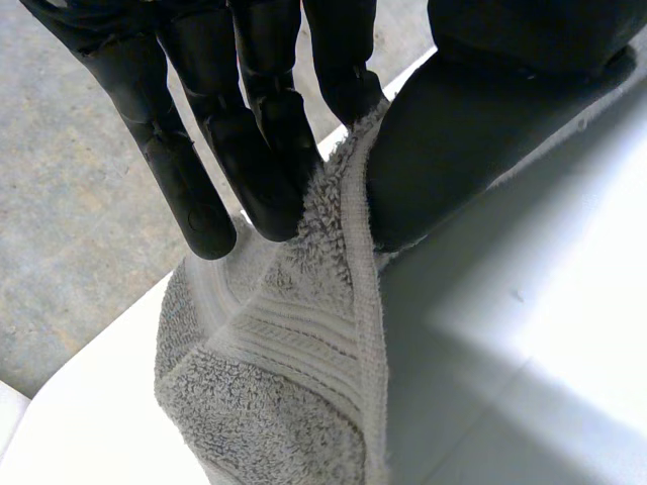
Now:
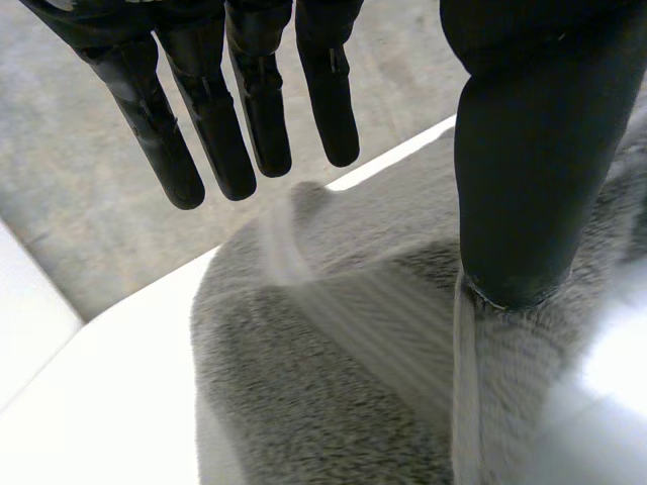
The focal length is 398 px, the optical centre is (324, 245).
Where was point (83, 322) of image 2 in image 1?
[27, 400]
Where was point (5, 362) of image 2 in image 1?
out of view
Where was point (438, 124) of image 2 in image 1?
[340, 127]
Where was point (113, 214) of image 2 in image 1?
[35, 279]
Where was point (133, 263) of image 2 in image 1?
[69, 322]
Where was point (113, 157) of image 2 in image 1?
[21, 220]
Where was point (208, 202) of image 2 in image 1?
[136, 244]
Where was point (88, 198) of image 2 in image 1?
[1, 268]
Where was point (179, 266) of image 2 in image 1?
[119, 313]
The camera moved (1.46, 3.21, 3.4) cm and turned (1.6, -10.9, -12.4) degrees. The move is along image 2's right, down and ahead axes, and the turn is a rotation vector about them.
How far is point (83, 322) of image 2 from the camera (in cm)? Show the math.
Match in image 1: (27, 400)
Lens distortion: small
Without the rotation = (27, 400) rotated by (-1.6, 10.9, 12.4) degrees = (106, 341)
Shift in x = 106 − 83 = 23 px
Pixels from centre = 106 − 324 = -218 px
Depth = (focal length × move right − pixels from centre × move ahead) ÷ shift = (398 × 1.46 − (-218) × 3.4) ÷ 23 = (581.08 − (-741.2)) ÷ 23 = 1322.28 ÷ 23 = 57.5 cm
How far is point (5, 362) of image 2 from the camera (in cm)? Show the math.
Match in image 1: out of view, so can't triangulate
Depth by eye ≈ 44.2 cm
